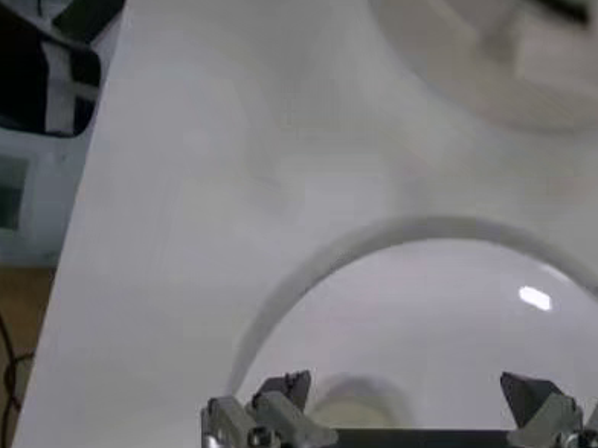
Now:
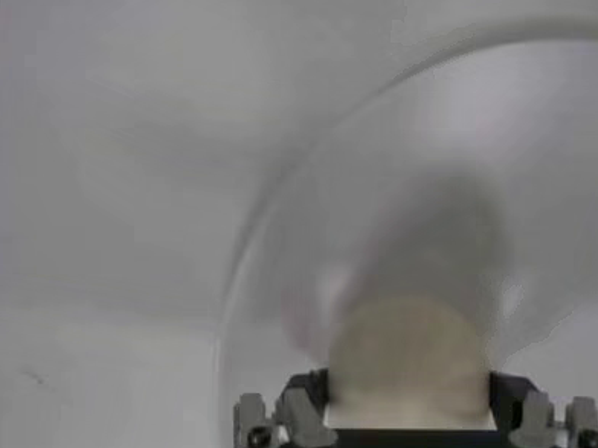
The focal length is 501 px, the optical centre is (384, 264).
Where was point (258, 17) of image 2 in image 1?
[253, 211]
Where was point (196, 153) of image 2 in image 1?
[207, 300]
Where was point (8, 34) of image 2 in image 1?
[78, 218]
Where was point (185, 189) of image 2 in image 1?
[198, 325]
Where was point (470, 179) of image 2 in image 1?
[392, 320]
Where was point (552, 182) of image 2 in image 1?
[445, 322]
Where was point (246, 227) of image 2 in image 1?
[240, 352]
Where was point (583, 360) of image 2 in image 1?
hidden
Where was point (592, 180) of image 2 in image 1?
[470, 320]
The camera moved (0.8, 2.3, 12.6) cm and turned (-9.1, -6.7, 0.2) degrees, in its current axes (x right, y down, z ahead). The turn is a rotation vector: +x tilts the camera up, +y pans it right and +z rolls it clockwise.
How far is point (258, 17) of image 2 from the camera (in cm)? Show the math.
In image 1: (253, 211)
Lens distortion: small
Corrected for the turn = (253, 211) rotated by (9.1, 6.7, -0.2) degrees = (311, 131)
Disparity in y = 131 - 17 = 114 px
Pixels from centre = 131 - 264 = -133 px
Depth = (focal length · move down - pixels from centre · move ahead) / disparity = (501 · 2.3 - (-133) · 12.6) / 114 = (1152.3 - (-1675.8)) / 114 = 2828.1 / 114 = 24.8 cm
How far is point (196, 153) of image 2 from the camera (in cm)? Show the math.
In image 1: (207, 300)
Lens distortion: small
Corrected for the turn = (207, 300) rotated by (9.1, 6.7, -0.2) degrees = (270, 221)
Disparity in x = 270 - 196 = 74 px
Pixels from centre = 270 - 384 = -114 px
Depth = (focal length · move right - pixels from centre · move ahead) / disparity = (501 · 0.8 - (-114) · 12.6) / 74 = (400.8 - (-1436.4)) / 74 = 1837.2 / 74 = 24.8 cm
